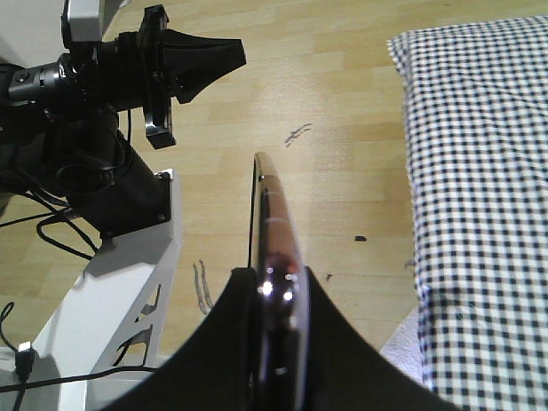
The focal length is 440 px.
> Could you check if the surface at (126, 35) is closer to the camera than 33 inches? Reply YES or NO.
YES
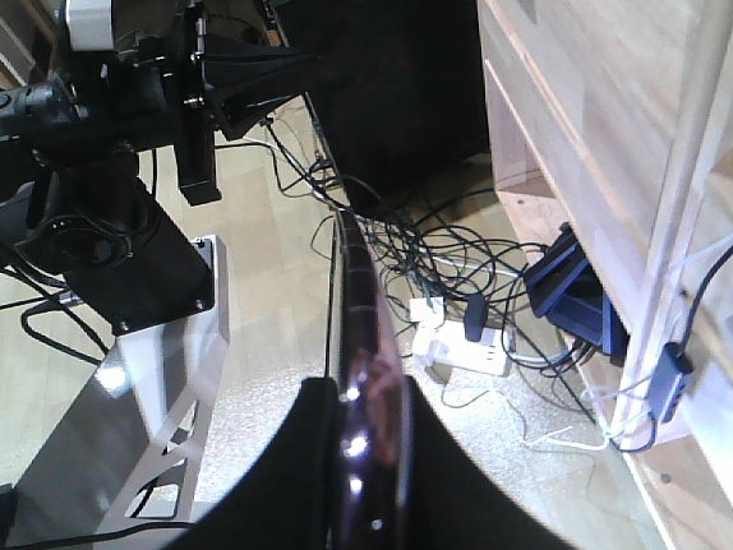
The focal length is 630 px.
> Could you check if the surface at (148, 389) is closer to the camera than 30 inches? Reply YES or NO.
YES
